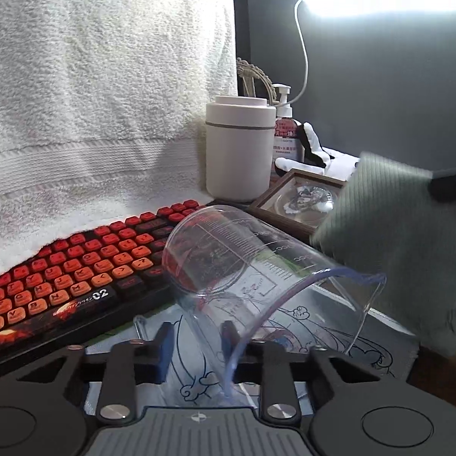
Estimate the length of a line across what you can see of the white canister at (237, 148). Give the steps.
True size: about 10.0 cm
Edge pixels: (205, 147), (273, 150)
Size in pixels = sqrt((273 - 205)^2 + (150 - 147)^2) = 68 px
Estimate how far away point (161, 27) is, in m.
0.297
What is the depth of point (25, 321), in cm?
18.9
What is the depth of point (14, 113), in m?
0.218
